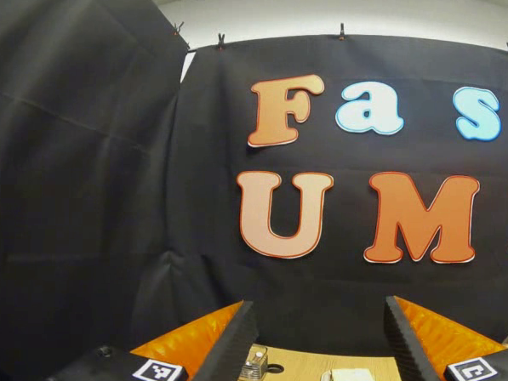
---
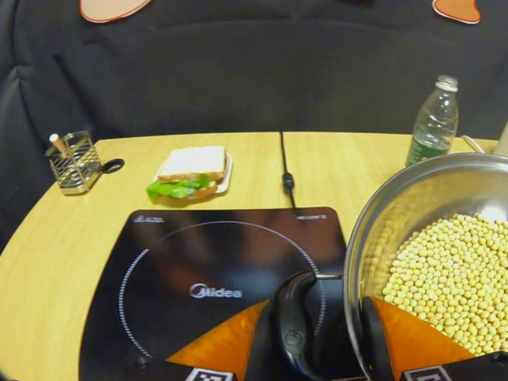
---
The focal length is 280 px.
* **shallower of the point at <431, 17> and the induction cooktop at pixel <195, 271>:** induction cooktop at pixel <195, 271>
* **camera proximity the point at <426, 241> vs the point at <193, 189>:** point at <426, 241>
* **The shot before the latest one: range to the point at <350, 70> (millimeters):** 808
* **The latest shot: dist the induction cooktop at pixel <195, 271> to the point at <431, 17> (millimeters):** 714
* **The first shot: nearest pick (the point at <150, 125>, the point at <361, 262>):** point at <361, 262>
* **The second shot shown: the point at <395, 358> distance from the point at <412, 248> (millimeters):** 154
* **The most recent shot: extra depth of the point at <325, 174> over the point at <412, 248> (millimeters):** 296
